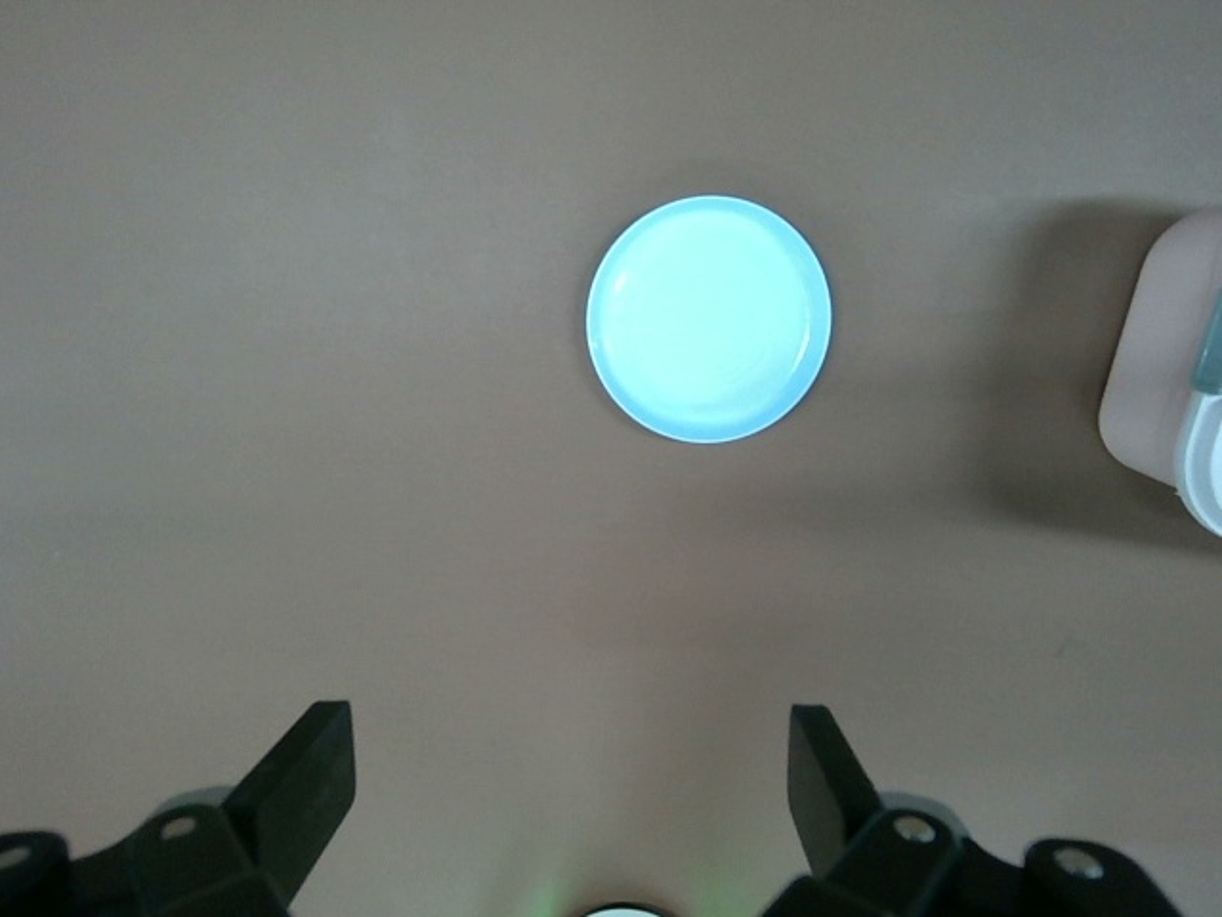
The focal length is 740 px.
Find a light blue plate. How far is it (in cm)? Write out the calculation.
Pixel: (711, 297)
Edges: (708, 197), (708, 442)
Size in the image = 442 - 197 = 245 px
True size ≈ 18.5 cm
Depth = focal length × true size / size in the image = 740 × 18.5 / 245 = 55.9 cm
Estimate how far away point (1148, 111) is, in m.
0.536
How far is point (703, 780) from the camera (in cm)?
67.2
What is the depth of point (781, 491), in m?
0.611
